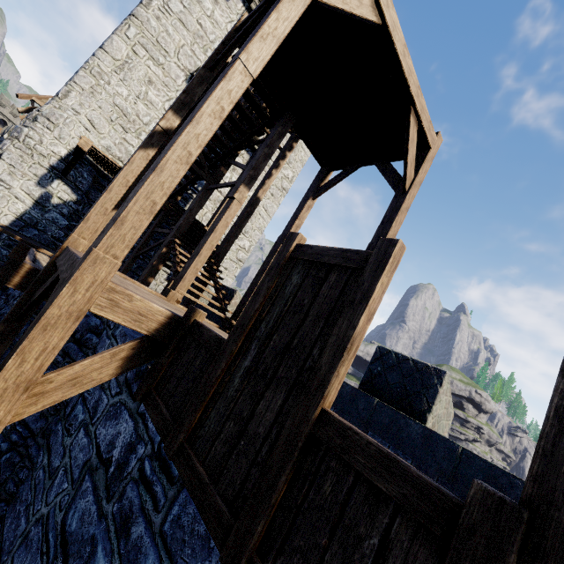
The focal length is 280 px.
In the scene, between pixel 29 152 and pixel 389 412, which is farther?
pixel 29 152

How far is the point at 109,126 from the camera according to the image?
1055 centimetres

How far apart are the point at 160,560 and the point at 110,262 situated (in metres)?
2.36

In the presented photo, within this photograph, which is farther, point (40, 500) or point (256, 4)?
point (256, 4)

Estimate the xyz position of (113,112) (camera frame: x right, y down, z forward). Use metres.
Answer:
(-6.28, -6.32, 10.50)

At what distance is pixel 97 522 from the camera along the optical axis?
2.53 meters

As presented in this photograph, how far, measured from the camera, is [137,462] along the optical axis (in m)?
2.61

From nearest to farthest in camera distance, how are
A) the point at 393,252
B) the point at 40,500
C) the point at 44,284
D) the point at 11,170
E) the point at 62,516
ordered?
the point at 393,252 → the point at 62,516 → the point at 40,500 → the point at 44,284 → the point at 11,170

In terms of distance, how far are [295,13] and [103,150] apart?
9.99 metres

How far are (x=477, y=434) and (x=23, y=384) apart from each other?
309 feet

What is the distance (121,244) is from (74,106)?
419 inches

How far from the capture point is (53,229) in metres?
9.81

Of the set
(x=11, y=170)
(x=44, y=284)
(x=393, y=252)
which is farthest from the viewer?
(x=11, y=170)

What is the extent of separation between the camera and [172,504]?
211 centimetres

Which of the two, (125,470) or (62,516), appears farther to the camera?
(62,516)

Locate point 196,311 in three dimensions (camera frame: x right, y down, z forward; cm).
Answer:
(-96, 33, 315)

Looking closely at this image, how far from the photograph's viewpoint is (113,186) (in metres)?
5.09

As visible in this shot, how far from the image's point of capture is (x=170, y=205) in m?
10.1

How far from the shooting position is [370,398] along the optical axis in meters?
5.04

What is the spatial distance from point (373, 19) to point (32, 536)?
8127 mm

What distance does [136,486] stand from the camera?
2.45 meters

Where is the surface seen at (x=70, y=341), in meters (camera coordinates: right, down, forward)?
(-3.80, 1.07, 5.05)

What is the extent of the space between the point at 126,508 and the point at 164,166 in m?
3.11
